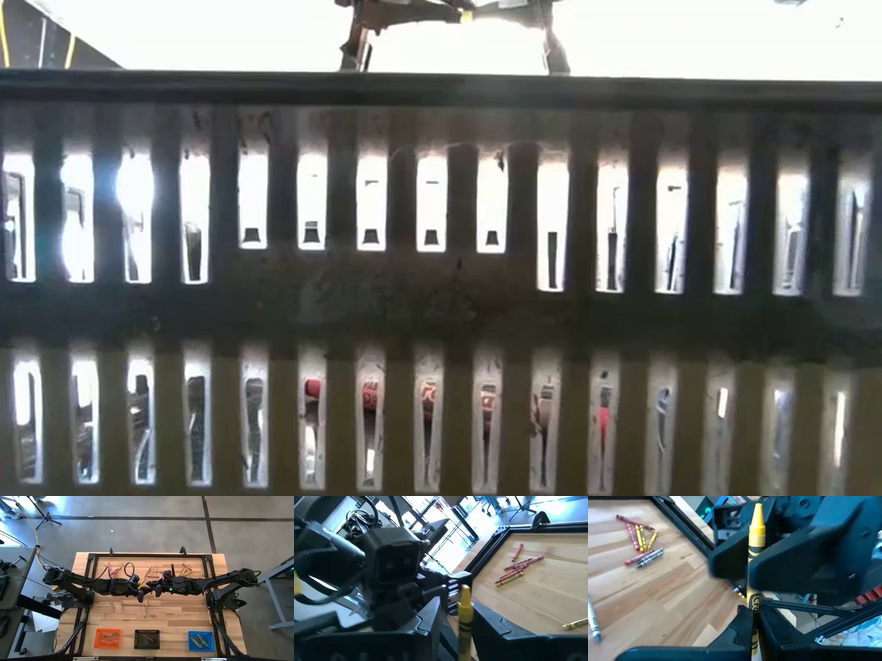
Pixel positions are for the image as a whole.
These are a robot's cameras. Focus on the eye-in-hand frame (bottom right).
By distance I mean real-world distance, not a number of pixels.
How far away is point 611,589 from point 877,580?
389 mm

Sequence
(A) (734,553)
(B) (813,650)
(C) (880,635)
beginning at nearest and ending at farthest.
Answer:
1. (B) (813,650)
2. (A) (734,553)
3. (C) (880,635)

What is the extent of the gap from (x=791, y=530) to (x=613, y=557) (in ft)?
1.242

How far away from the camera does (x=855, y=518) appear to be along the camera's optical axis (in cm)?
9.0

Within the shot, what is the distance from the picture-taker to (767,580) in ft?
0.242

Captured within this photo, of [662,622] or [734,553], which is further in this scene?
[662,622]

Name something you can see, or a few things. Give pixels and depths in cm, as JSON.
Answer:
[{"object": "yellow crayon", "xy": [755, 546], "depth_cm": 8.4}]

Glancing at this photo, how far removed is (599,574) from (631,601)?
3.02 inches

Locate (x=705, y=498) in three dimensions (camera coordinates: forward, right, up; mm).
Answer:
(1956, -325, 900)

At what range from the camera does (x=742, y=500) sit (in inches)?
59.46

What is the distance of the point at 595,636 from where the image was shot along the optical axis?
26.1cm

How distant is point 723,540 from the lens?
0.580 ft

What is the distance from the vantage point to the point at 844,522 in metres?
0.087

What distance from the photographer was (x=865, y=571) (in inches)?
3.71

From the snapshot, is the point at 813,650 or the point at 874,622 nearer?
the point at 813,650

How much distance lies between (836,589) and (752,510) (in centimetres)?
8.1

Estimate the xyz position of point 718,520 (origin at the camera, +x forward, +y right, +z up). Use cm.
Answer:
(17.7, -1.7, 5.9)

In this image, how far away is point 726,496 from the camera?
5.049 feet
